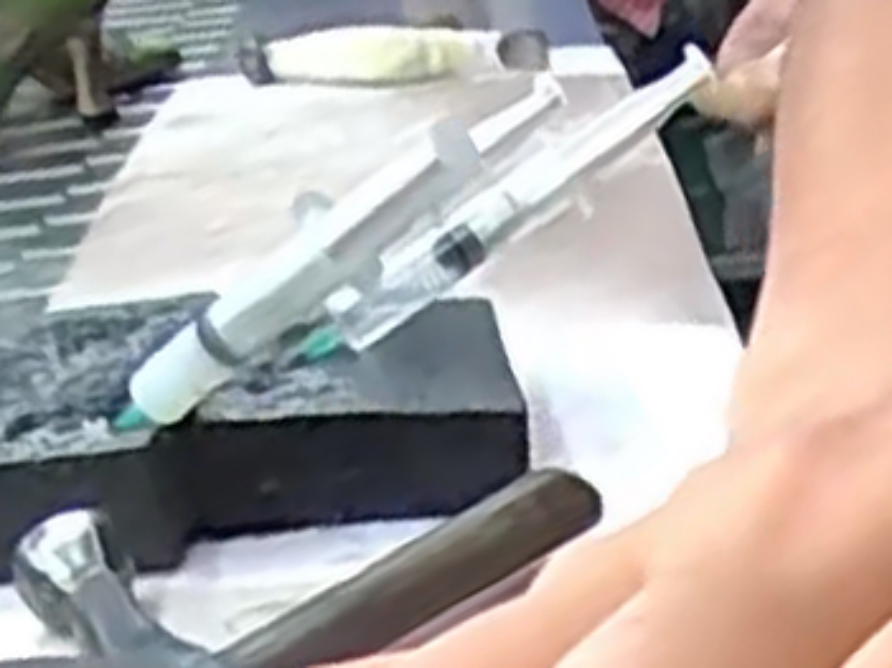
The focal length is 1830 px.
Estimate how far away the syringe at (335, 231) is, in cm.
44.6
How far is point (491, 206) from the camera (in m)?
0.524
